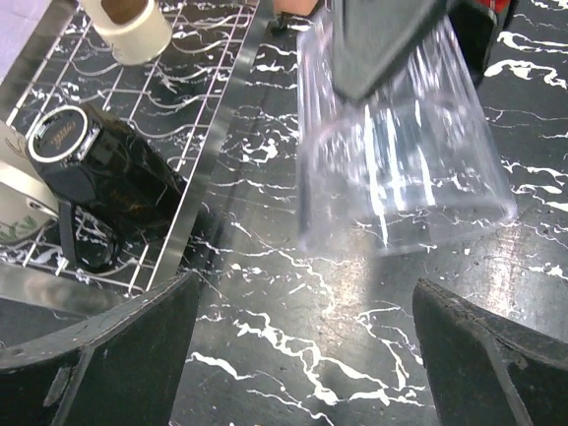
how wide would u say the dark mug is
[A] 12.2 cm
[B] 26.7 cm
A
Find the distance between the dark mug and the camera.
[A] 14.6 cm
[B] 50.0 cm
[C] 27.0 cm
C
